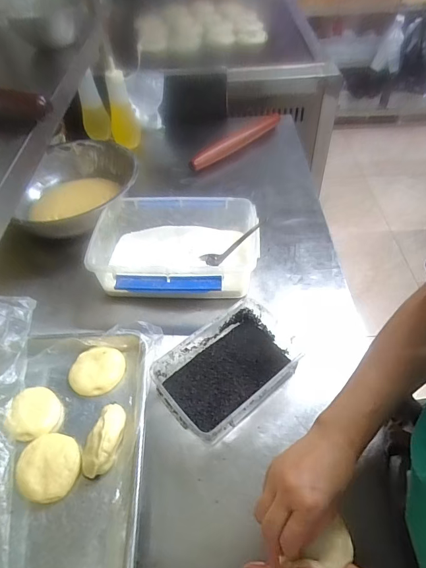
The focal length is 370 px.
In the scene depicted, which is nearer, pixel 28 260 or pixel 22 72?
pixel 28 260

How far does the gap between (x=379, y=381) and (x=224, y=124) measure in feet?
3.14

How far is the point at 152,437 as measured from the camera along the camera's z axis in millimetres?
552

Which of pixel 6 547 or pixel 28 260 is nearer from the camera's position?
pixel 6 547

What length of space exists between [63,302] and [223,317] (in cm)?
33.7

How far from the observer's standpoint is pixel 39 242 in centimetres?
86.2

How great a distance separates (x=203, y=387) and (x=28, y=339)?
29.7 centimetres

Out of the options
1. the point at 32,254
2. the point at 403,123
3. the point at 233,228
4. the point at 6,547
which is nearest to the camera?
the point at 6,547

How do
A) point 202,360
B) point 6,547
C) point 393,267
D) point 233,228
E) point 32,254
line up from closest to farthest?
point 6,547 → point 202,360 → point 233,228 → point 32,254 → point 393,267

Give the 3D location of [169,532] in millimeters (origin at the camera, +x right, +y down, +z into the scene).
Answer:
(-59, 337, 503)

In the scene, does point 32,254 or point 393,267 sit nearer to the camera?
point 32,254

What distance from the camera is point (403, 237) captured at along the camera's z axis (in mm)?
1875

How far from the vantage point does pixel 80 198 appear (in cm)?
89.7

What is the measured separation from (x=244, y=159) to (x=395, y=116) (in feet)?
5.91

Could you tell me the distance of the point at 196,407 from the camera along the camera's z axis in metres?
0.55

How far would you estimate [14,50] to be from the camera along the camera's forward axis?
0.98m

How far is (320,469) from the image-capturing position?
354mm

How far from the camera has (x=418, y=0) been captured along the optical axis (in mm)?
1625

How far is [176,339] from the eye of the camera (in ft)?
2.14

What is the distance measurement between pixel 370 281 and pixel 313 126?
0.85m

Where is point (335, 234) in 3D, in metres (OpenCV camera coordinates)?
(0.620, -0.249, 1.880)

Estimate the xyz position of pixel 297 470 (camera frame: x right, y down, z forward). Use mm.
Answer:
(81, 178, 353)

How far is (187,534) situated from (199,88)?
1040 millimetres
